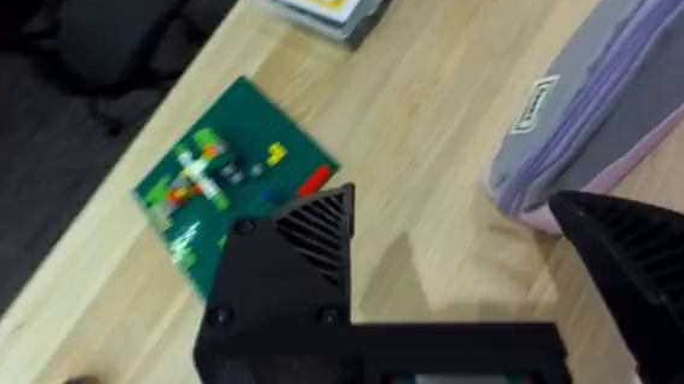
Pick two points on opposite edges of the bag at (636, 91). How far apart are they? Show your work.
Physical size ≈ 8.7 cm
Opposite edges: (573, 33), (672, 124)
Size in pixels = √((672 − 573)² + (124 − 33)²) = 134 px
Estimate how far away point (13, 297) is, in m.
1.617
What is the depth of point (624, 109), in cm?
25.7
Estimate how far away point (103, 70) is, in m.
1.223
